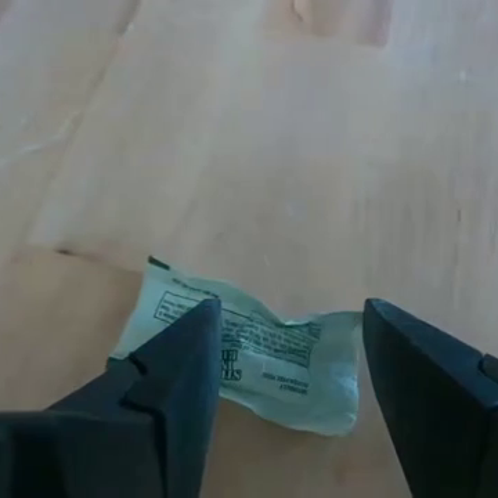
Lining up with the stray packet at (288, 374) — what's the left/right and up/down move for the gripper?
0.4 centimeters left, 0.7 centimeters down.
